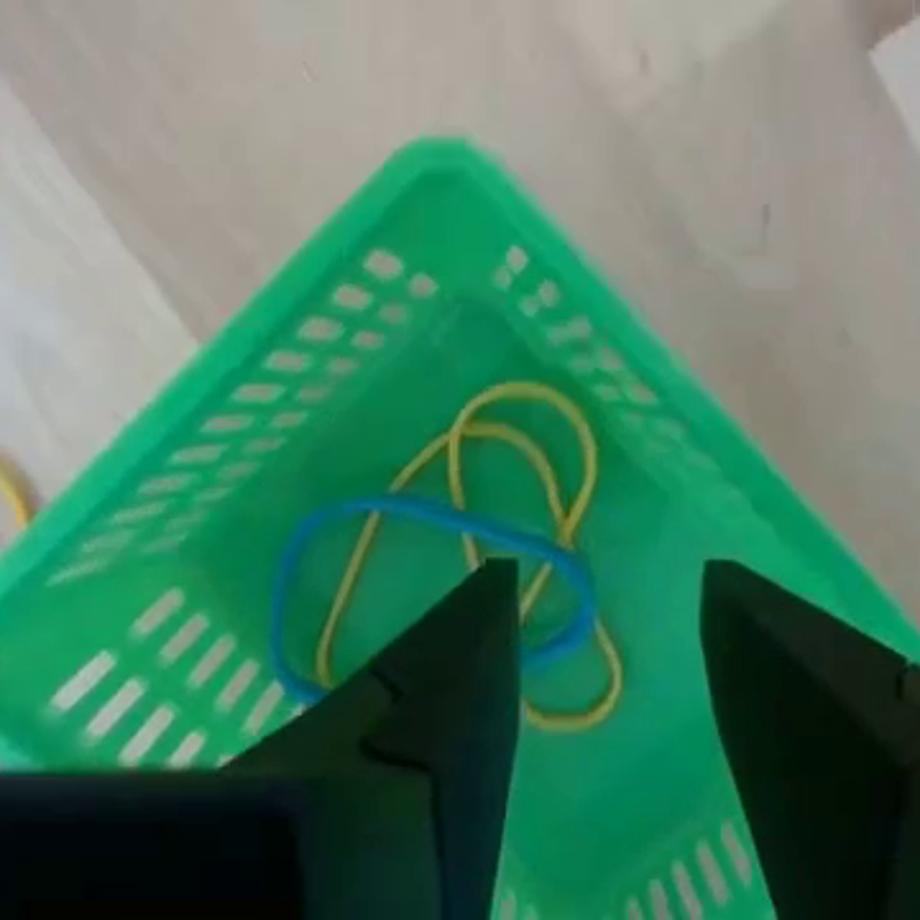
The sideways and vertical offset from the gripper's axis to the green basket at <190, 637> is 0.078m left and 0.033m down.
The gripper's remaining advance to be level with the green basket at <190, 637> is 0.041m.
